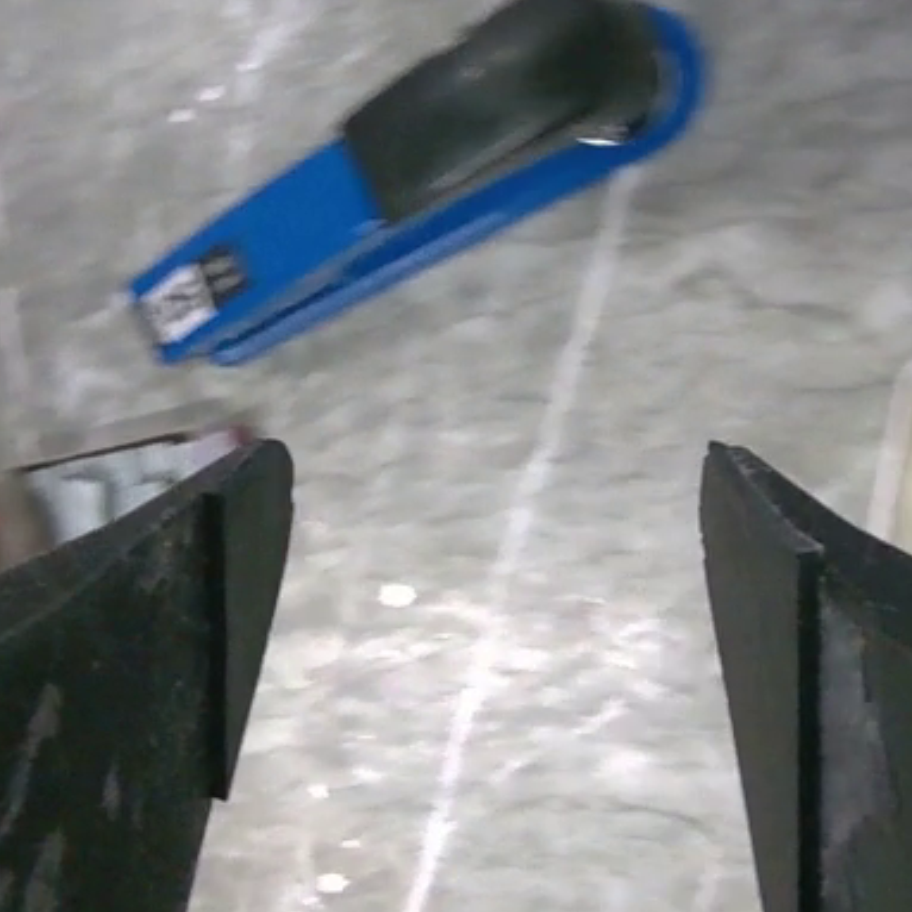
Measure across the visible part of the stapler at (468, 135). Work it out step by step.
Actual size ≈ 15.2 cm
Opposite edges: (135, 308), (682, 24)
Apparent size = √((682 - 135)² + (308 - 24)²) = 616 px
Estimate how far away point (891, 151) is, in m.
0.239
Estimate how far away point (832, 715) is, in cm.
8.9
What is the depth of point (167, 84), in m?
0.287
